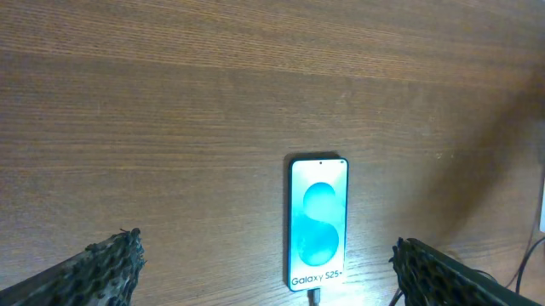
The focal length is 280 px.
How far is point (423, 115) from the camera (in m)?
0.38
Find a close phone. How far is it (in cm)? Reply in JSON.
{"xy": [318, 175], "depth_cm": 32.1}
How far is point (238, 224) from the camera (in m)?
0.30
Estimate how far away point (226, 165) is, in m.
0.29
